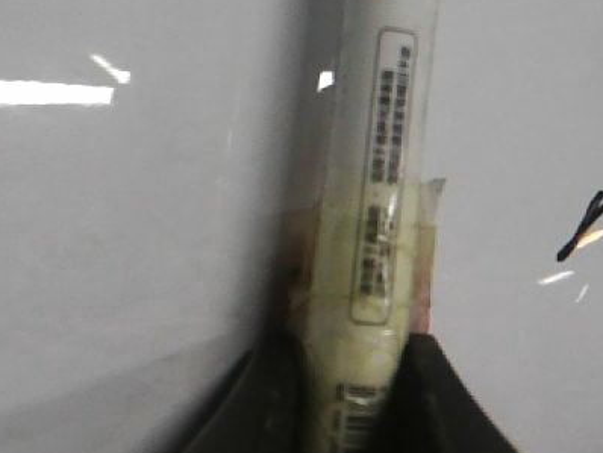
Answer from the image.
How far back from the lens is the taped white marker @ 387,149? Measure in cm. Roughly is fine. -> 9 cm.
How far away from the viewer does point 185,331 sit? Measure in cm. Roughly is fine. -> 11 cm.
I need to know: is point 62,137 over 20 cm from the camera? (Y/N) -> N.
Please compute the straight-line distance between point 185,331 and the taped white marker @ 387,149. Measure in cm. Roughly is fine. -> 4 cm.
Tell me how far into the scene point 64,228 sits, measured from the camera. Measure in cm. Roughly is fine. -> 10 cm.
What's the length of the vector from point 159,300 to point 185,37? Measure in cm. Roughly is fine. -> 4 cm.
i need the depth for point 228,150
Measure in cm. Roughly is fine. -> 11 cm.
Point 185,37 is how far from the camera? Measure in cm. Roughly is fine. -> 10 cm.
